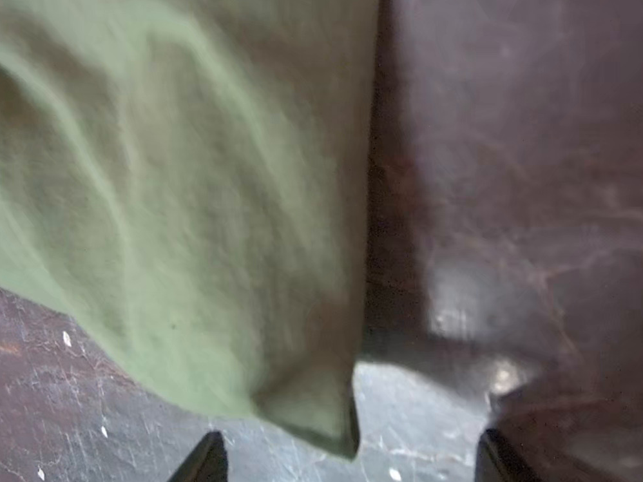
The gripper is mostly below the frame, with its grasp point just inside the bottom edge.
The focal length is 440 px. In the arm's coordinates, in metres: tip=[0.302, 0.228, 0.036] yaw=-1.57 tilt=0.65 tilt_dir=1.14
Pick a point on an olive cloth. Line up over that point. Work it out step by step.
Olive cloth: pixel (118, 0)
Spot straight below the gripper: (363, 432)
Offset right in the image ≈ -0.057 m
Offset up in the image ≈ 0.093 m
Image right, in the arm's axes = (cos(yaw), sin(yaw)) = (cos(-1.57), sin(-1.57)) = (0.001, -1.000)
Image up, in the arm's axes = (-sin(yaw), cos(yaw)) = (1.000, 0.001)
Move = offset right × image right + offset up × image up = -0.057 × (0.001, -1.000) + 0.093 × (1.000, 0.001) = (0.093, 0.057) m
New position = tip + move = (0.302, 0.228) + (0.093, 0.057) = (0.395, 0.285) m
Length of the move = √(0.093² + 0.057²) = 0.109 m
Lined up already (within 0.02 m)? 0.109 ≥ 0.02, so no
